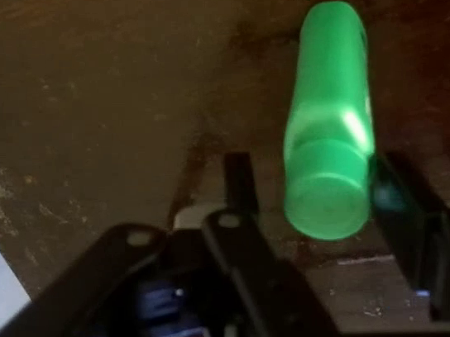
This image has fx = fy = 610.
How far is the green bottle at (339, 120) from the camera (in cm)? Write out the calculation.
Physical span ≈ 2.4 cm
Edges: (288, 120), (371, 120)
Span in pixels = 371 − 288 = 83 px
Distance = focal length × physical span / span in pixels = 610 × 2.4 / 83 = 17.6 cm
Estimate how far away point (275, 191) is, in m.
0.287
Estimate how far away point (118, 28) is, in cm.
25.8
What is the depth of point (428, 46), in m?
0.236
